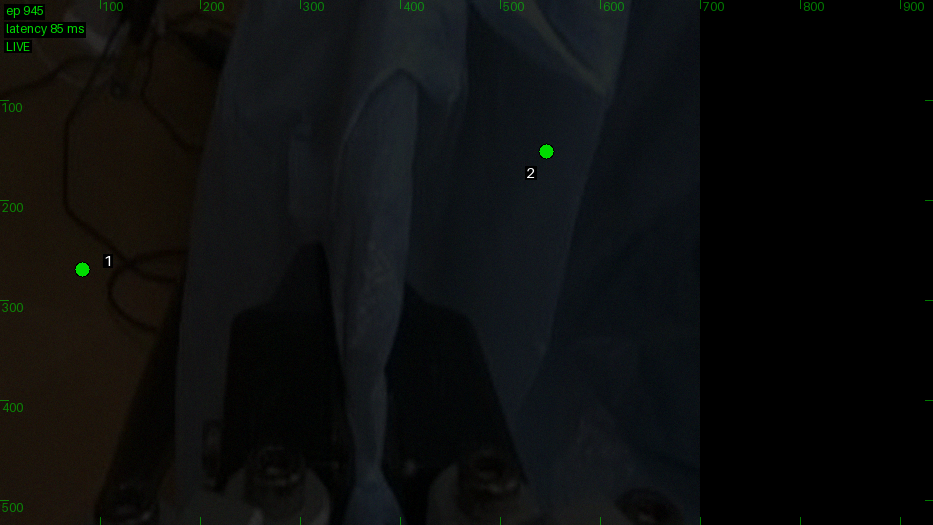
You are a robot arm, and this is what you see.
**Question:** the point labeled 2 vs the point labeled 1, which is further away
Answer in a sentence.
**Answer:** The farther one is the point labeled 1.

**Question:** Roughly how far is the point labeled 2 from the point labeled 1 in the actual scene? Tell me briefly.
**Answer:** About 99.4cm, straight-line.

